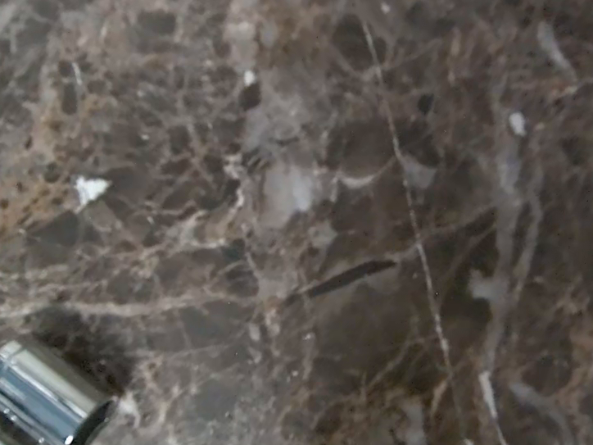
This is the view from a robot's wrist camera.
### Checking: how far is point 131,137 from my camera right now?
About 0.110 m

### Range to point 179,84?
About 0.108 m

### depth of point 491,351
About 0.096 m

### Give me the range from the camera to point 457,127.
About 0.097 m

### camera to point 202,176 distance pls
About 0.107 m

### What depth does the camera see point 408,324 at?
About 0.099 m

### Taking depth into account, what's the distance between point 131,137 and point 179,84?
About 0.014 m

